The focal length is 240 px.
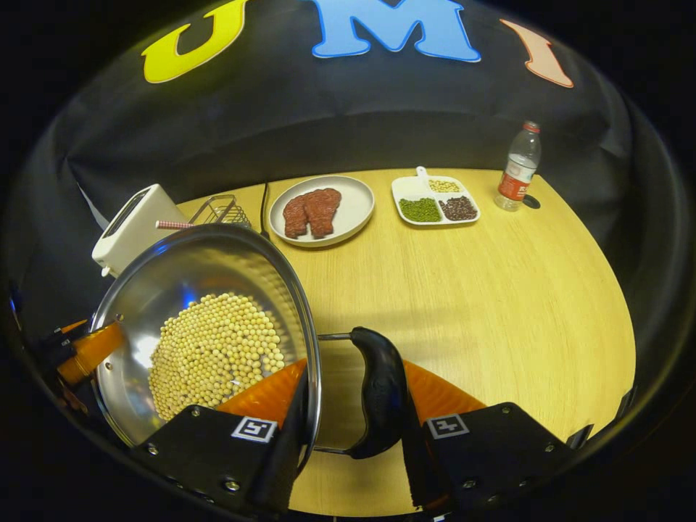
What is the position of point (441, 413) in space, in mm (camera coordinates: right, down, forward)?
(37, 68, 68)

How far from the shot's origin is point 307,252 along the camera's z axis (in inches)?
15.65

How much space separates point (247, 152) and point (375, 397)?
0.582 m

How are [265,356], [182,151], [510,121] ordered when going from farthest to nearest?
[182,151], [510,121], [265,356]

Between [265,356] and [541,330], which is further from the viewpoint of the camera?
[541,330]

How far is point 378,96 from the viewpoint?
36.0 centimetres

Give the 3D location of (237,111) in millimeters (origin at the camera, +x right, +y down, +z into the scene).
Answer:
(-235, -366, 358)

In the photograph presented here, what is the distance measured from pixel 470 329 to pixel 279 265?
26.5 centimetres

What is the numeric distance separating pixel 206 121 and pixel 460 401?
63.1 centimetres

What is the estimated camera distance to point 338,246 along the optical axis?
0.398m

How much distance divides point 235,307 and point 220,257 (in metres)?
0.054

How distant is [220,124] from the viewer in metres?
0.378

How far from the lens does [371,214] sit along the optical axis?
1.331 ft

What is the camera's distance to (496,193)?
440 mm

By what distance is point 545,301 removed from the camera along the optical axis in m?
0.266

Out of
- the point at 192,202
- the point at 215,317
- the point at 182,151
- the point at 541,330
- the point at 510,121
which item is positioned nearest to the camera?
the point at 215,317

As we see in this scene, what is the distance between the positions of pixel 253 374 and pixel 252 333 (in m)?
0.040

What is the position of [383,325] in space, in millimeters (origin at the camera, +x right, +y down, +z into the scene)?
(48, 97, 295)

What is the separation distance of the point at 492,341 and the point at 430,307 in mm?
107

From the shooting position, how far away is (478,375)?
0.743 ft

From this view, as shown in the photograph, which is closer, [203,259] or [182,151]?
[203,259]

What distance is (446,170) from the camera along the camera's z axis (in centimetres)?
50.7
